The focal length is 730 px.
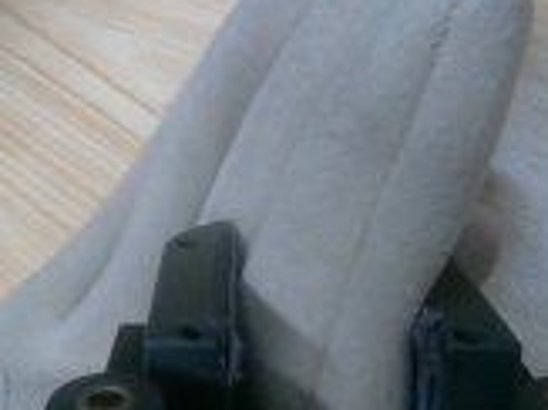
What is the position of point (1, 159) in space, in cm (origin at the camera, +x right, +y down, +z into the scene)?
(-6.8, -1.1, 17.9)

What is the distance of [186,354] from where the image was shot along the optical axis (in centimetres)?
7.4

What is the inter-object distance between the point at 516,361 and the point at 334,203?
0.029 m

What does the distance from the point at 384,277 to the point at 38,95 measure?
0.127 meters

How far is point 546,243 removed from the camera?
133mm

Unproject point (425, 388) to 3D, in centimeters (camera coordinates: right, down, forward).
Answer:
(1.6, 2.0, 7.9)

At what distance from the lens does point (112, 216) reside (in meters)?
0.160

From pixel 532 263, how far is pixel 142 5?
4.50 inches

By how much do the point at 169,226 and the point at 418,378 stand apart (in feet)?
0.253

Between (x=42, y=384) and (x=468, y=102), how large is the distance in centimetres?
10.1

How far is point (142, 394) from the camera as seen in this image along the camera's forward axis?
7.0 centimetres

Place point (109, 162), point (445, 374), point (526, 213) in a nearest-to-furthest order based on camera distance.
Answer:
point (445, 374) < point (526, 213) < point (109, 162)

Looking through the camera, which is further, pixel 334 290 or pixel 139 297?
pixel 139 297

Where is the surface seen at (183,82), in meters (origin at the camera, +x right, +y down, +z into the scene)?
(-0.022, -0.029, 0.173)

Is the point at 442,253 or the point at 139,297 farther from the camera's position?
the point at 139,297

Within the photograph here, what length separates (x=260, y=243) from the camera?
96mm

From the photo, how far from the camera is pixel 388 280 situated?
0.284 ft

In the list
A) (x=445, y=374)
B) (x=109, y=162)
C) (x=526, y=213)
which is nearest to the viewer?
(x=445, y=374)

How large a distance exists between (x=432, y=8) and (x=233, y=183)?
0.142ft

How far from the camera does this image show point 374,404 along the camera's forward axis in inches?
3.25

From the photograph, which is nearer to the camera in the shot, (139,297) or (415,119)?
(415,119)

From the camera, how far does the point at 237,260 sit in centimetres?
10.1

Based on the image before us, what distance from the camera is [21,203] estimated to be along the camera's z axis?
172mm
